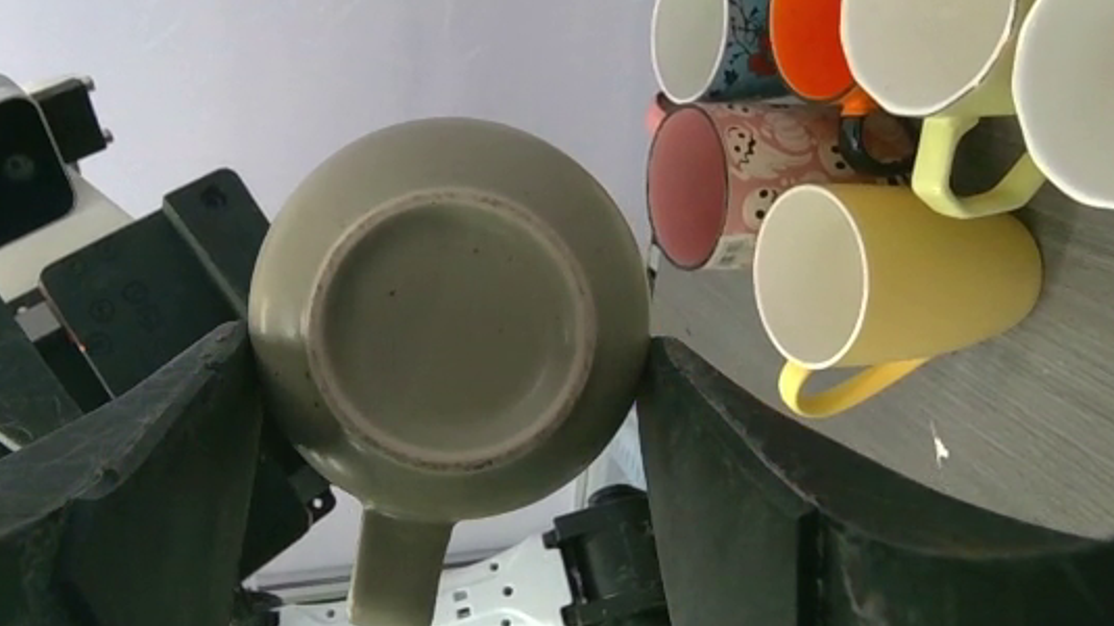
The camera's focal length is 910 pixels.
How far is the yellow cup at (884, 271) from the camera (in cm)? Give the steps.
Actual size ≈ 8.5 cm
Edges: (840, 184), (928, 359)
Size in pixels = √((928 − 840)² + (359 − 184)²) = 196 px
Depth = focal length × actual size ÷ size in pixels = 910 × 8.5 ÷ 196 = 39.5 cm
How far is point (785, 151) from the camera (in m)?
0.44
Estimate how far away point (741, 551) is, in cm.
9.3
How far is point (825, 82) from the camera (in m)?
0.41
